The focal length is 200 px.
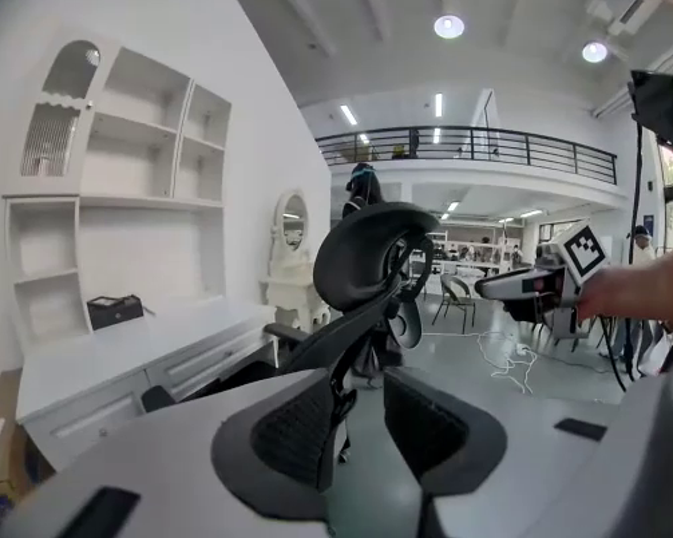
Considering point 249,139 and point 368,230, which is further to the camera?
point 249,139

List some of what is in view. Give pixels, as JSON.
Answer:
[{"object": "chair", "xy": [368, 256]}]

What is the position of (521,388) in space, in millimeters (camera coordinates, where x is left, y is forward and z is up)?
(-1412, 1054, -954)

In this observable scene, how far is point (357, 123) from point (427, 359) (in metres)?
6.62

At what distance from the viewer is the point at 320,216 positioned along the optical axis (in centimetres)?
251.8

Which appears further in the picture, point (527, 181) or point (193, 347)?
point (527, 181)

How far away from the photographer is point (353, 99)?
4684 millimetres

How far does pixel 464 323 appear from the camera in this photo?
2.37m

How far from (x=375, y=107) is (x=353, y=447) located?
702.1 centimetres

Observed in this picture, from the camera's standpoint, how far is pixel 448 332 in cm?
218.1

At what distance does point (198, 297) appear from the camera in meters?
1.00

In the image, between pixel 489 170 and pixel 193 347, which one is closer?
pixel 193 347

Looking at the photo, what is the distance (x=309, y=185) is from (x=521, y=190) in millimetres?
4418

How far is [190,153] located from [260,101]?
0.83 m

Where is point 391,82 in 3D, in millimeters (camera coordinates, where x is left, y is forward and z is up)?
(-1279, 3923, 4809)

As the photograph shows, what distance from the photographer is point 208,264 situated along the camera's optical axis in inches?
43.12

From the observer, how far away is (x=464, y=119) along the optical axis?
4.58 m

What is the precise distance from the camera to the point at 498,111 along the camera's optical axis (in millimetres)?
3113
